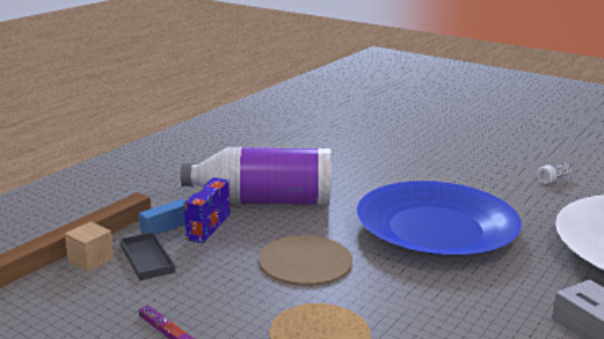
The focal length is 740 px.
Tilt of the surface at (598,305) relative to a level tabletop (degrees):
4
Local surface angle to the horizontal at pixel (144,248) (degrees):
2
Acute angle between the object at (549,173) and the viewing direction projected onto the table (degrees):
56
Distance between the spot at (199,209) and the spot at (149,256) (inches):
2.9
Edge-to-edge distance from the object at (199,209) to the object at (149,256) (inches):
1.2
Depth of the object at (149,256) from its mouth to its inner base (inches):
0.3
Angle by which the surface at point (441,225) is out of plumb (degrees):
90
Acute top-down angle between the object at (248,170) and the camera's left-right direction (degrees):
0
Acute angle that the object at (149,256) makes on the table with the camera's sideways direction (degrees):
63
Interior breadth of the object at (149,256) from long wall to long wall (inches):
1.4
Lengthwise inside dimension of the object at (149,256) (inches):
3.0
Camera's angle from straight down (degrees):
67
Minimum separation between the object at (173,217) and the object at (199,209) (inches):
0.6
